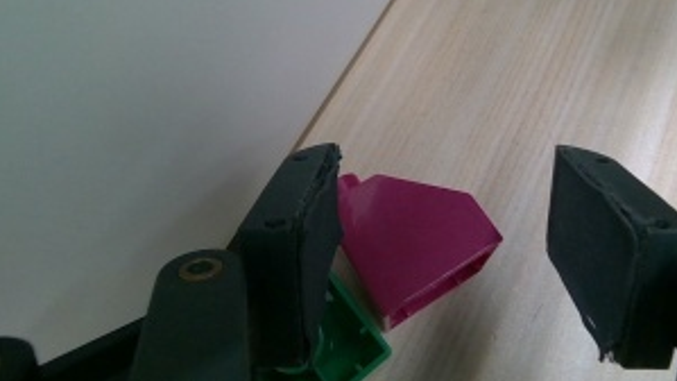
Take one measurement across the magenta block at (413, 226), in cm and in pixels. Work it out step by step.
Actual size ≈ 3.1 cm
Edges: (351, 260), (471, 196)
Apparent size = √((471 - 351)² + (260 - 196)²) = 136 px
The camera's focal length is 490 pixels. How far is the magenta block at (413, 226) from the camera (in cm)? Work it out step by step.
Depth = focal length · actual size / apparent size = 490 · 3.1 / 136 = 11.2 cm
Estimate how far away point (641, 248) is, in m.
0.07
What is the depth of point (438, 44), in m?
0.17
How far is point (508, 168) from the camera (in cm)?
15.1
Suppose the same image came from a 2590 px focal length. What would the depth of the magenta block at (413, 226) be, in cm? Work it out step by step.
Depth = focal length · actual size / apparent size = 2590 · 3.1 / 136 = 59.0 cm
